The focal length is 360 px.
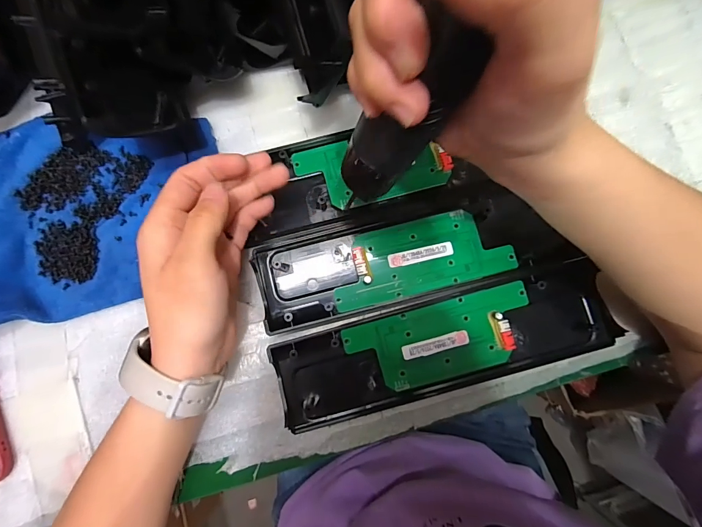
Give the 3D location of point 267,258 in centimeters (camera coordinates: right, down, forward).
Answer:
(-6.6, -0.5, 27.8)

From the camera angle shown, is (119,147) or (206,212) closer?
(206,212)

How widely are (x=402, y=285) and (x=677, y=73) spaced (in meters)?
0.28

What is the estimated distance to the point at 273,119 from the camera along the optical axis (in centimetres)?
29.5

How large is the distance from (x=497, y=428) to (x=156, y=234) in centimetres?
41.6

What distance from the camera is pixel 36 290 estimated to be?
0.878 feet

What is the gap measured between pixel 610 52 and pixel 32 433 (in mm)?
545

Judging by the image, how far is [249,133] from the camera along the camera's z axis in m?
0.29

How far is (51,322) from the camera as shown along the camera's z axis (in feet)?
0.87

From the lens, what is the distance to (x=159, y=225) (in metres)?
0.19

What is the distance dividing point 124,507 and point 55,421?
4.45 inches

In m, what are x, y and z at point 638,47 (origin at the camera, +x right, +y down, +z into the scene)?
(0.231, -0.174, 0.303)

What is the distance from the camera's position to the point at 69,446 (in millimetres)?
259

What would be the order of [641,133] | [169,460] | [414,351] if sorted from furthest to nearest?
1. [641,133]
2. [414,351]
3. [169,460]

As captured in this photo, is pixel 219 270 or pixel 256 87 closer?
pixel 219 270

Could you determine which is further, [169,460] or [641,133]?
[641,133]

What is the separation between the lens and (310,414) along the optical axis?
0.869 ft

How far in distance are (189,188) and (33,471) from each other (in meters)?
0.25

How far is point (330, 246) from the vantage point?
11.11 inches

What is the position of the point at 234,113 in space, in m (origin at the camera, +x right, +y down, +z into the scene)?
(-0.097, -0.125, 0.293)

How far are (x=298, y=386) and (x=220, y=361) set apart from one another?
0.247 ft

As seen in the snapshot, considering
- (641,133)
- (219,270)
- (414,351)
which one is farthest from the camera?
(641,133)

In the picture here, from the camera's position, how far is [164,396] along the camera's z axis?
0.19m
